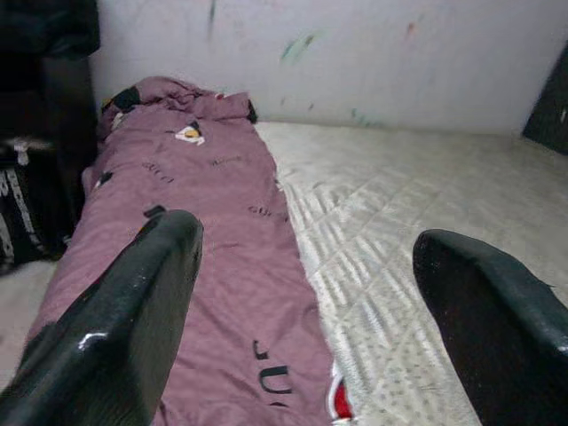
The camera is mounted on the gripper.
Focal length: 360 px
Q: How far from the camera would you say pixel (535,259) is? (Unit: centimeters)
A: That's 81.8 centimeters.
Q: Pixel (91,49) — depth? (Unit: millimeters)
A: It's 921 millimeters away.
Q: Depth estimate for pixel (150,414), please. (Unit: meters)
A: Somewhere near 0.072 meters.
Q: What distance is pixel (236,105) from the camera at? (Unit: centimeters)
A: Somewhere near 123.0 centimeters.
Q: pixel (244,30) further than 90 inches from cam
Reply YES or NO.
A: NO
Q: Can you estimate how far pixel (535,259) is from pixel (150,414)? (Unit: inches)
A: ~37.6 inches
